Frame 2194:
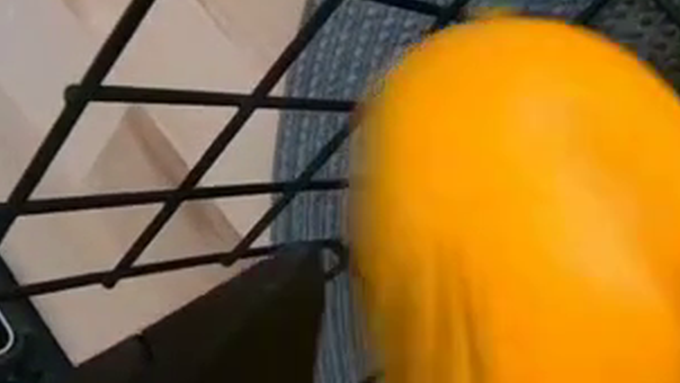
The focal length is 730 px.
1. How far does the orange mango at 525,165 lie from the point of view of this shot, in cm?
approximately 8.7 cm
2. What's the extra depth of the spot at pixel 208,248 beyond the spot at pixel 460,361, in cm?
approximately 14.3 cm
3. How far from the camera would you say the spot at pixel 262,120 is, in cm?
approximately 21.0 cm
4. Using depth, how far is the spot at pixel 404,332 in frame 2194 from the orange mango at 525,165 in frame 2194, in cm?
approximately 2.5 cm
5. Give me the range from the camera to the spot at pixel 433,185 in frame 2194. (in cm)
approximately 9.0 cm
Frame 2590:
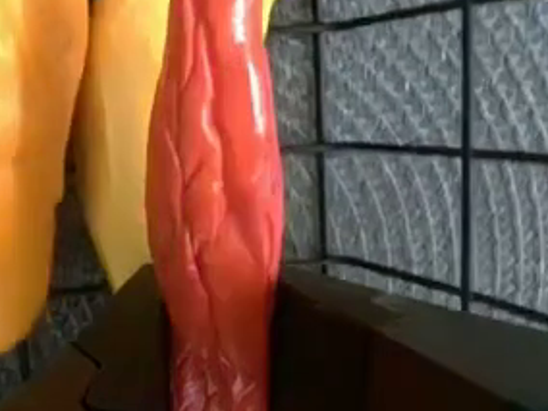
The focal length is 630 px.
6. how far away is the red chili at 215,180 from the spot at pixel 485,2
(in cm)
approximately 10.5 cm
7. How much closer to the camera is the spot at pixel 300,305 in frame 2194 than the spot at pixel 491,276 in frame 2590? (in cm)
7.4 cm
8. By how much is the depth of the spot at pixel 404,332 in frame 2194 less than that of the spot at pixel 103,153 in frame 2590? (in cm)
3.0 cm
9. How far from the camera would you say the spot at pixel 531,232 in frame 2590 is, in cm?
approximately 17.0 cm
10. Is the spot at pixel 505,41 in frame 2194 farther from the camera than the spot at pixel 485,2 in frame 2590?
no
